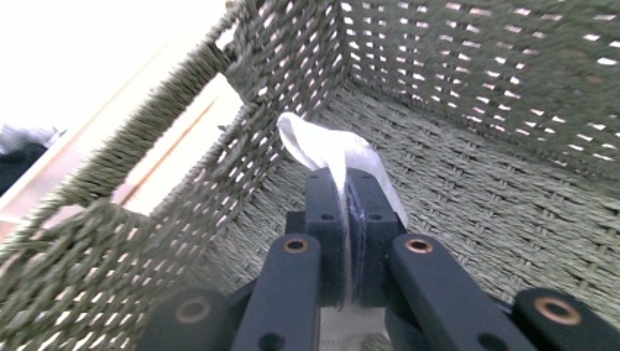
What distance is there between the spot at <342, 31> and the spot at <534, 185>, in inches? Leave out the unit. 5.9
What distance is there between the spot at <383, 40> and the spot at <350, 120>, in inches? Leave out the unit. 2.3
What distance is there between the spot at <28, 250> and the spot at <451, 22>, in inches? Leave out the unit. 8.5
Relative to the camera, is the spot at <534, 185> farther off than the spot at <342, 31>? Nope.
nearer the camera? the spot at <28, 250> or the spot at <383, 40> spot at <28, 250>
What depth does the camera see the spot at <350, 120> at, in inches? Leave out the unit. 9.2
